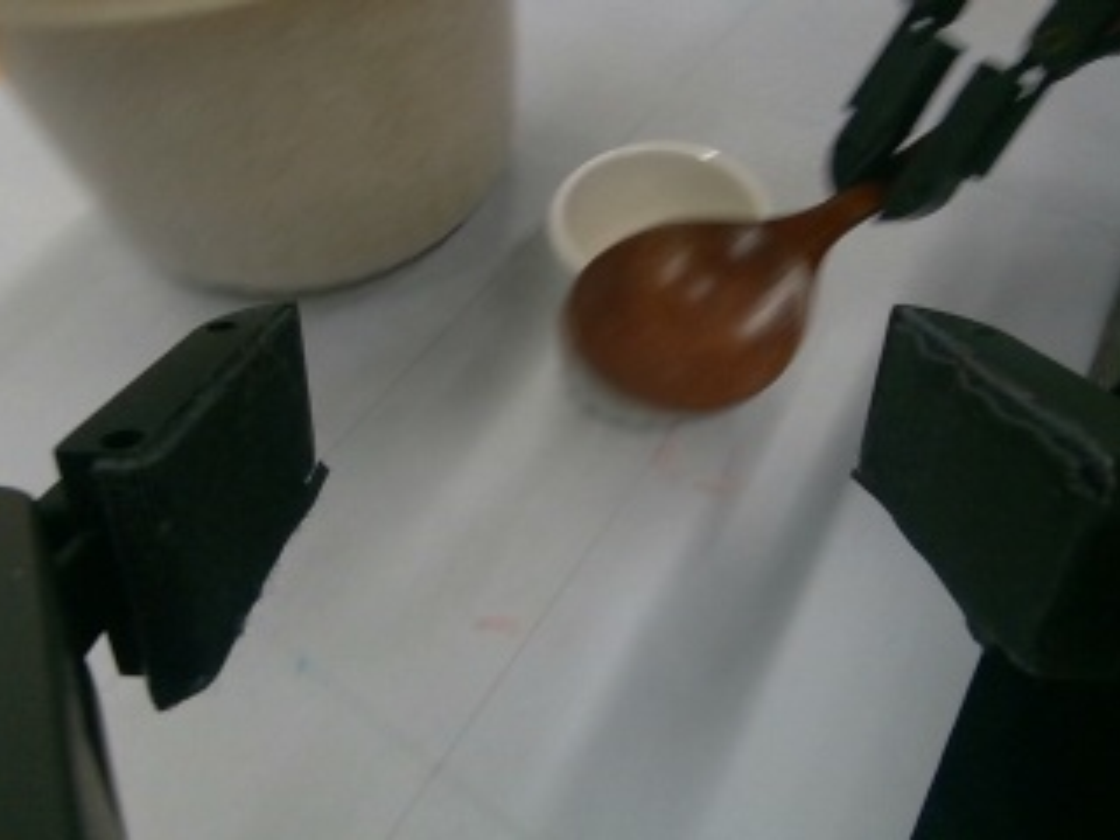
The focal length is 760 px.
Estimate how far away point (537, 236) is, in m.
0.310
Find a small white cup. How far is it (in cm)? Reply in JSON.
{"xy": [659, 183], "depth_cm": 23.8}
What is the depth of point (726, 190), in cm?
22.7
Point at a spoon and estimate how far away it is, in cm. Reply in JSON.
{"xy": [691, 299], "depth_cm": 17.1}
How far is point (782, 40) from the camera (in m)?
0.376
